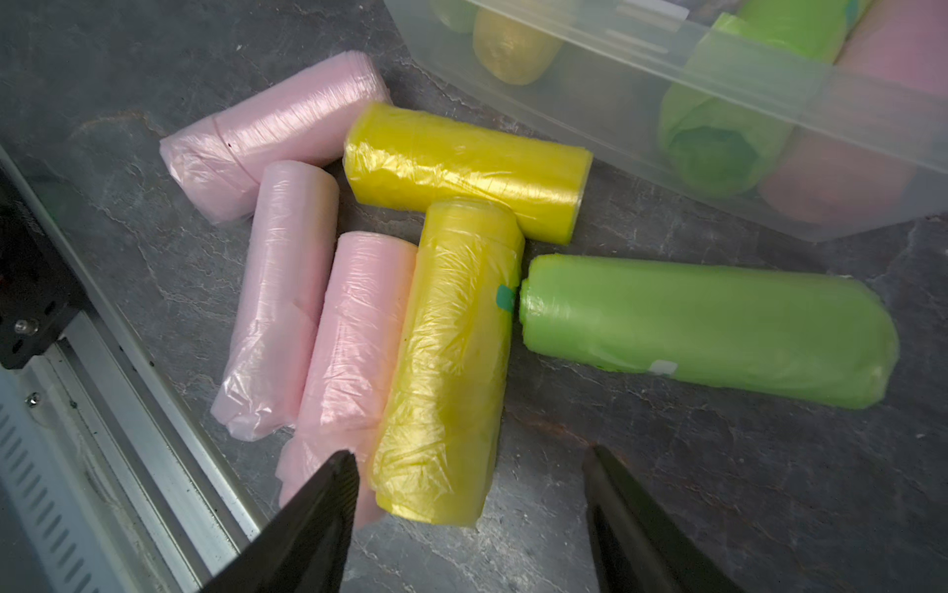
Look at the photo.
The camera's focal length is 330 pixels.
- storage box (x, y): 769,86
- pixel of the pink roll: 354,348
- pixel of the table: 667,463
- distance from camera to the yellow roll at pixel 452,359: 0.146 metres
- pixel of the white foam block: No white foam block visible
